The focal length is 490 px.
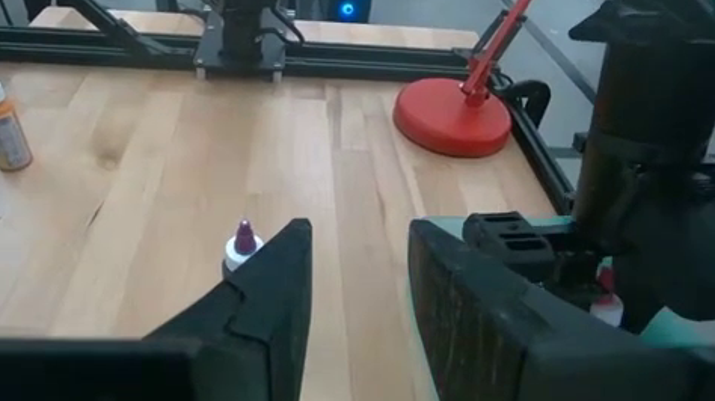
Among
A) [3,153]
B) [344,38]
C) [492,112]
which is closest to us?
[3,153]

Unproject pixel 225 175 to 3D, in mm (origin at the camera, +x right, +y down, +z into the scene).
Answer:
(-146, -27, 526)

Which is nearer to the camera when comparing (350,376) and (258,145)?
(350,376)

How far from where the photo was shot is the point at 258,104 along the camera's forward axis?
63.5 cm

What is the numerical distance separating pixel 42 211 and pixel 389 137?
0.396 meters

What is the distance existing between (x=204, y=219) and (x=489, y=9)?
322.2 centimetres

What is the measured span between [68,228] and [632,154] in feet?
1.504

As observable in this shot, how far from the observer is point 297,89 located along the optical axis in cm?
67.1

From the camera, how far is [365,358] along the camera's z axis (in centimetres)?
39.7

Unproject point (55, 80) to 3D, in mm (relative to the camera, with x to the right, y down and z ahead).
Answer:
(-410, -162, 615)

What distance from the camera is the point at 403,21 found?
2956mm

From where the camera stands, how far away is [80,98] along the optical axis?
59.2 centimetres

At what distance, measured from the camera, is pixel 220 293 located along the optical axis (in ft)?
0.239

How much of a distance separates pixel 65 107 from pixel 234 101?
21.2 cm

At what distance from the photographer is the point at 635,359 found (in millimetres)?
45

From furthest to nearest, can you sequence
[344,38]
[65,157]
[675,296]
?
1. [344,38]
2. [65,157]
3. [675,296]

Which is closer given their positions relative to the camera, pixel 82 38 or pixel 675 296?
pixel 675 296

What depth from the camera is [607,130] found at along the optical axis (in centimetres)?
28.6

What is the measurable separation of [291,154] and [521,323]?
515 millimetres

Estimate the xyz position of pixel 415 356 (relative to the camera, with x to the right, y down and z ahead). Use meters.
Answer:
(0.045, 0.124, 0.405)

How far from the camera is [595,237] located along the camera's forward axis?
0.999ft

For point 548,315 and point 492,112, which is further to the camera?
point 492,112

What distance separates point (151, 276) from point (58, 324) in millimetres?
81
